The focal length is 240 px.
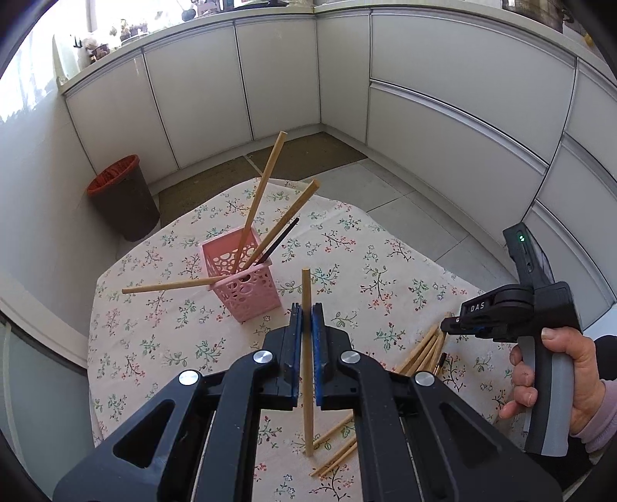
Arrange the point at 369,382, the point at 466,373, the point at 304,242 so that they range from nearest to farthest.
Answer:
the point at 369,382 < the point at 466,373 < the point at 304,242

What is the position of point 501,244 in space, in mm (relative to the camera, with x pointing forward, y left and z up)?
(579, -625, 24)

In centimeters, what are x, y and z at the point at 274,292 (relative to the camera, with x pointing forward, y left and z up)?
(29.9, 4.4, -5.1)

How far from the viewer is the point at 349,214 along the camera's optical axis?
1.455ft

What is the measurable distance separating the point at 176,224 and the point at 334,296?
0.353 meters

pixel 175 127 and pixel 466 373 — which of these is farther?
pixel 175 127

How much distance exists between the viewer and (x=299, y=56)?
0.866 m

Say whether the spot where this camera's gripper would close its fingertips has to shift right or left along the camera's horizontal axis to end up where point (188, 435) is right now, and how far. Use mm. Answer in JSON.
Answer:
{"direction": "left", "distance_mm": 32}

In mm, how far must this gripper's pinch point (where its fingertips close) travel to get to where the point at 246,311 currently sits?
195

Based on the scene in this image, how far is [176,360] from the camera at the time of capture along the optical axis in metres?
0.278

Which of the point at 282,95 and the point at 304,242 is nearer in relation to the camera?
the point at 304,242

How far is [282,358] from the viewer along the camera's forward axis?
0.079 meters

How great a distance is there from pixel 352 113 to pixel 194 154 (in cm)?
77.6

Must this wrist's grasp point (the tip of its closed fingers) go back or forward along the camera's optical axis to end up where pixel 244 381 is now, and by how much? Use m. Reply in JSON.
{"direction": "back", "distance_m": 0.067}

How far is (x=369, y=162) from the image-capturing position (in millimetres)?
1054

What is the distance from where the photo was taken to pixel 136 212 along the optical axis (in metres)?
0.759

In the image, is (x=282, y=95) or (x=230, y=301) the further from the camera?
(x=282, y=95)

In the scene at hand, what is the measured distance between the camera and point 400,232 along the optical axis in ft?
2.501

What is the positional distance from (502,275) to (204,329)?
0.874 metres

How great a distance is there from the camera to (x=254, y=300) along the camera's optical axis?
29.3 cm

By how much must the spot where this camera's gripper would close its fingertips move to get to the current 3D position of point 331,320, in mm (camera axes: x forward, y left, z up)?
(183, -32, -58)

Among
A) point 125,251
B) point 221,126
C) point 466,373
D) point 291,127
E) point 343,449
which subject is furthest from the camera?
point 291,127

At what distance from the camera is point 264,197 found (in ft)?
1.581

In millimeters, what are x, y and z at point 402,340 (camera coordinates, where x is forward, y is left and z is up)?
(285, -126, -118)

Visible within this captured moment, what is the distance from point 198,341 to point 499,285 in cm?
84.3

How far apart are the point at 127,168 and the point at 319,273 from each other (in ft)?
2.612

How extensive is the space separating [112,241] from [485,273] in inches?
57.25
